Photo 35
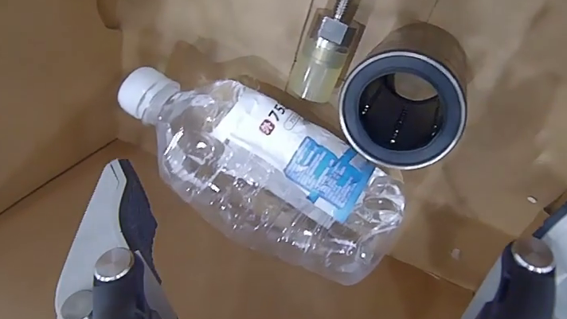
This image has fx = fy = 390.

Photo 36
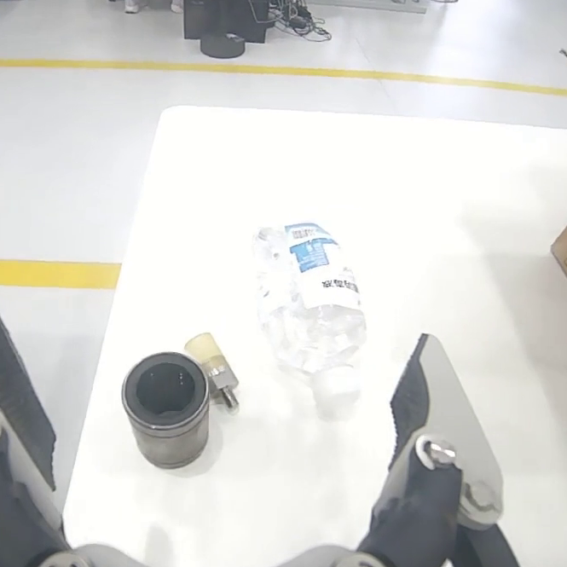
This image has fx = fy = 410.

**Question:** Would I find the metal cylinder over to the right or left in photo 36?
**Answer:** left

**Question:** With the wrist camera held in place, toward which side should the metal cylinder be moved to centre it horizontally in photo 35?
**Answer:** left

